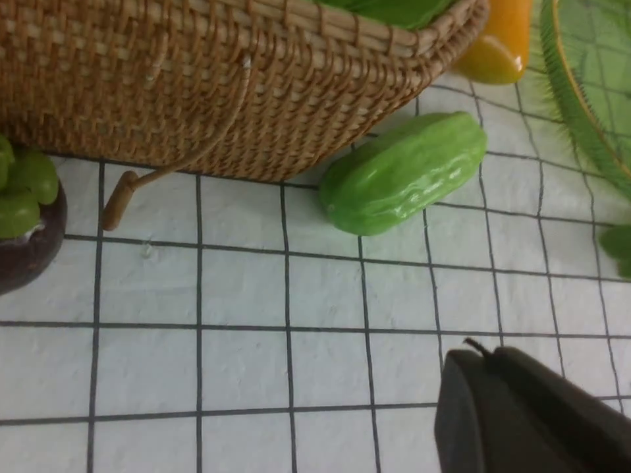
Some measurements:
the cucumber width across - 1.8 in.
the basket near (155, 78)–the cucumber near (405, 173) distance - 6.2 in.
